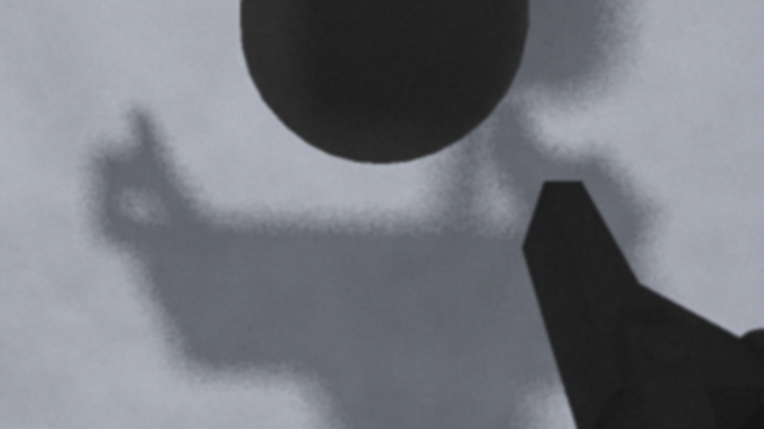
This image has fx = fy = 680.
Align with the ball: left or right?
Answer:
right
Align with the spot at x=117, y=18: left or right?
Answer:
left
Align with the spot at x=732, y=127: left or right?
Answer:
right
Align with the spot at x=729, y=261: left or right?
Answer:
right
